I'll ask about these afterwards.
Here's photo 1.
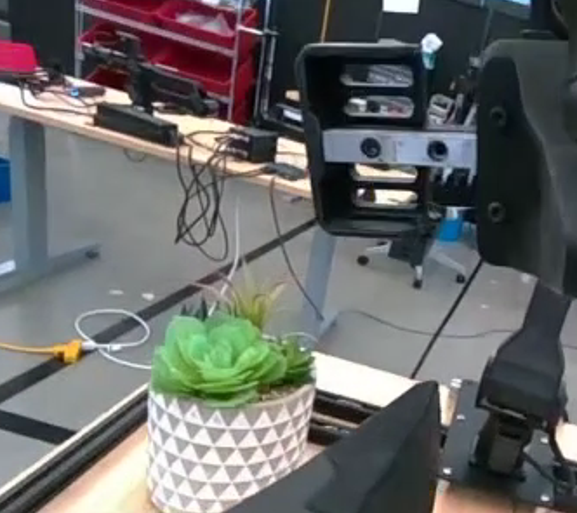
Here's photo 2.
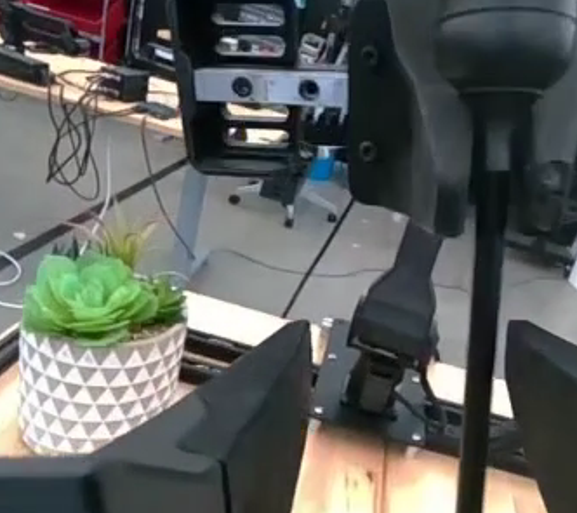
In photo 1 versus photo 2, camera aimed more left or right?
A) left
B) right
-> A) left
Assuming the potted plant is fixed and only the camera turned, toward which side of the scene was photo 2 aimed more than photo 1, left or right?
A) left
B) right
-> B) right
